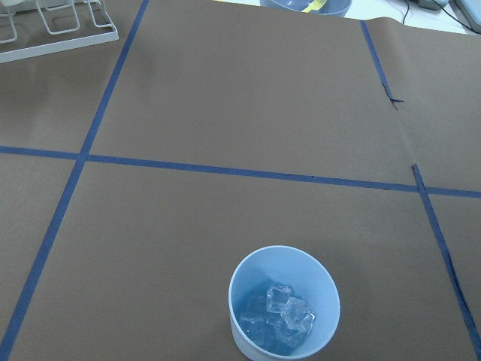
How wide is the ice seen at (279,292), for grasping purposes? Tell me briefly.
The ice seen at (279,292) has a width of 1.7 centimetres.

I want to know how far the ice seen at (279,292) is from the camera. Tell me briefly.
Looking through the camera, the ice seen at (279,292) is about 29.0 centimetres away.

